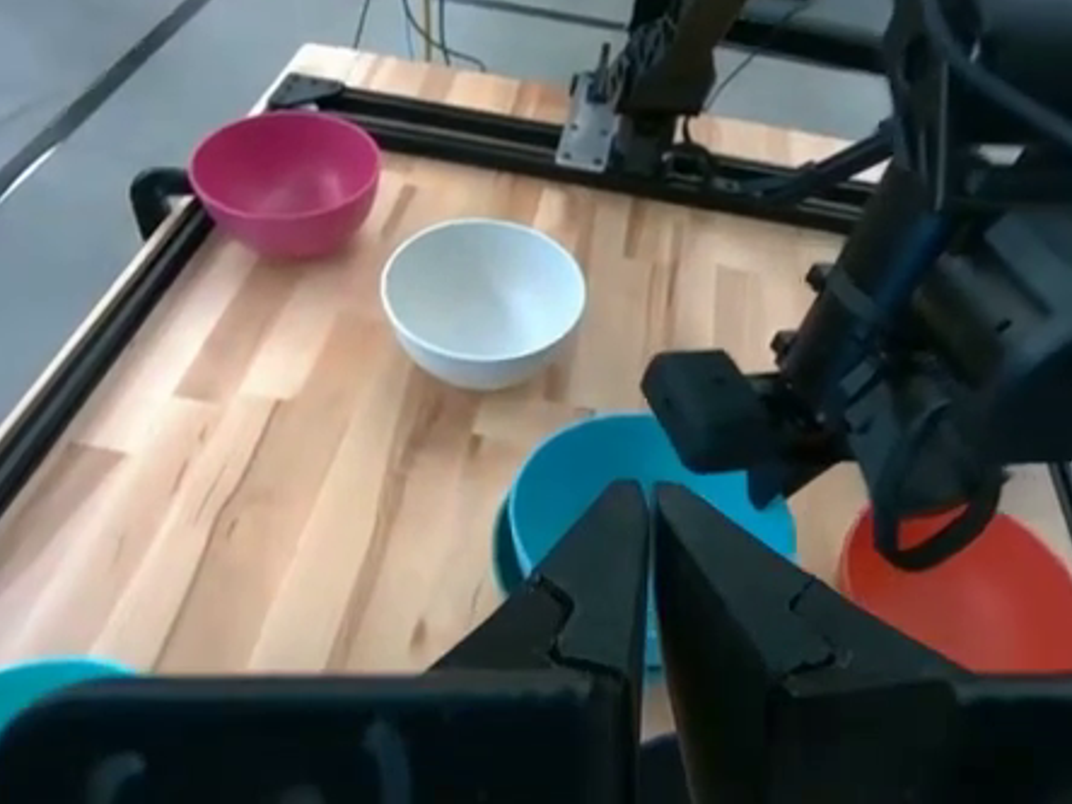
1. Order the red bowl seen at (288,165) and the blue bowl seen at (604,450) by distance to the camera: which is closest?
I'd say the blue bowl.
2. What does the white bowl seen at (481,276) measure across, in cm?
14.5 centimetres or so.
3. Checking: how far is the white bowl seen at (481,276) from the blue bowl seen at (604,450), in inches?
It's about 8.3 inches.
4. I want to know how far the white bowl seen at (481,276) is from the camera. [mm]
Roughly 633 millimetres from the viewpoint.
